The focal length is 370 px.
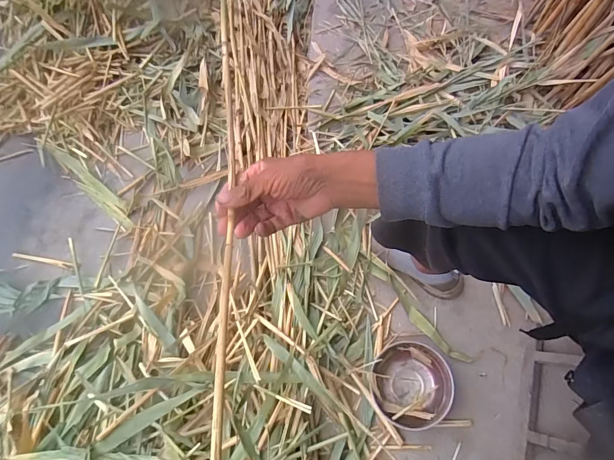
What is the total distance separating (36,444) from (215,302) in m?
0.417

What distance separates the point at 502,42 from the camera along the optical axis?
1.110 meters

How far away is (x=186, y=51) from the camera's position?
4.077 ft

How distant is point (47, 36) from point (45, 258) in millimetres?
686

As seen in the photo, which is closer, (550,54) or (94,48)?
(550,54)

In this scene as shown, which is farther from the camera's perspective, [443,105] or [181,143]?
[181,143]

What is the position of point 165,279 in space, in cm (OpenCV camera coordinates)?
(-34.1, 12.2, 94.4)

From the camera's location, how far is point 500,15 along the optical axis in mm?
1191

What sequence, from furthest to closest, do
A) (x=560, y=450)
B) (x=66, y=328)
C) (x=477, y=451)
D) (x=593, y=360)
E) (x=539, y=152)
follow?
(x=66, y=328)
(x=477, y=451)
(x=560, y=450)
(x=593, y=360)
(x=539, y=152)

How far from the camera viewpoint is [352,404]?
30.97 inches

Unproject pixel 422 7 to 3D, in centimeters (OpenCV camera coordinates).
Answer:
(38.9, -74.7, 122.7)

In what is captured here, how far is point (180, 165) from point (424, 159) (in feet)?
2.912

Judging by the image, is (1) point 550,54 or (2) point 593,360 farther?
(1) point 550,54

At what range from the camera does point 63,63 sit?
121.5 centimetres

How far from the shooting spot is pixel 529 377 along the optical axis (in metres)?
0.756

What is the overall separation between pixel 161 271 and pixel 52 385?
0.318 metres

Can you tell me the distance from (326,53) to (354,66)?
10.9cm

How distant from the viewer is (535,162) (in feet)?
1.151

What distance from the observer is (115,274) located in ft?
3.283

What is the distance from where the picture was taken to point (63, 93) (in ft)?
3.913

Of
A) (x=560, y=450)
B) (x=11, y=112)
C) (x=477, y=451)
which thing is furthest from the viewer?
(x=11, y=112)

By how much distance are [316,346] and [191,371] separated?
24.6 cm

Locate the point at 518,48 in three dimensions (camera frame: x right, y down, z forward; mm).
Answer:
(643, -550, 1088)
